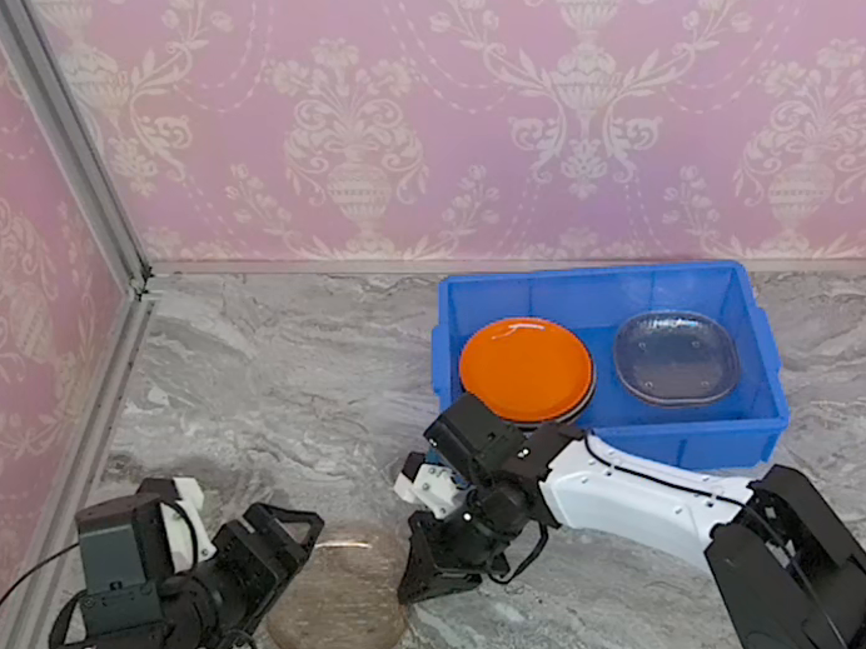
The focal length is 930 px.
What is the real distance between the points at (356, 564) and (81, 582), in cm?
28.1
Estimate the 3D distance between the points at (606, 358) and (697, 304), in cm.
14.7
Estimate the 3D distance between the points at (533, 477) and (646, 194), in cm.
54.8
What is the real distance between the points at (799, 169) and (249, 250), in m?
0.727
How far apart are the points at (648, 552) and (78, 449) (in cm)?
69.3
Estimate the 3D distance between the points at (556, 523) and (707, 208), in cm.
58.3
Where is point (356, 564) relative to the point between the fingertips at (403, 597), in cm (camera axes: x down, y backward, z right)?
-2.5, -3.5, -5.5
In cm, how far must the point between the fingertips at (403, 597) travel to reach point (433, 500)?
11.7
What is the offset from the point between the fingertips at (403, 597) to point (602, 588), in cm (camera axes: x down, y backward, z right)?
-0.6, -1.2, 20.1
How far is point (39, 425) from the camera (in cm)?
106.3
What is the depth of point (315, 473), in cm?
104.1
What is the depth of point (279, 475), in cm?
103.8
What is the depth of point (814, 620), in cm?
60.8
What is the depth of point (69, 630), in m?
0.629
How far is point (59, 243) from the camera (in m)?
1.115
